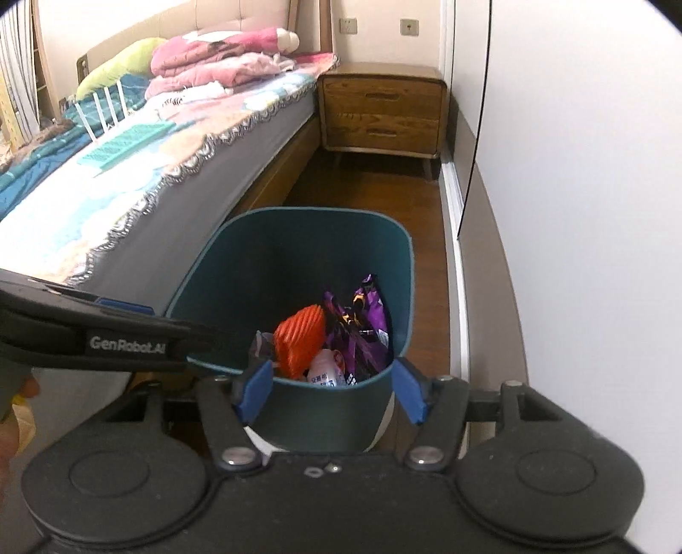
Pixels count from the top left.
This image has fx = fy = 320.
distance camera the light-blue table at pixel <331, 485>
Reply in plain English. I'd need a view that shows the light-blue table, and this one doesn't.
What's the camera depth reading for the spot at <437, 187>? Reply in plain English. Estimated at 1.223 m.
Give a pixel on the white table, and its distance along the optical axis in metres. No white table in view, so I can't say.
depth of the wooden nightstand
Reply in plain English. Looks like 1.075 m.
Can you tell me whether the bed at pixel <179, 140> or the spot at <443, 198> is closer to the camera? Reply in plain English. The bed at pixel <179, 140> is in front.
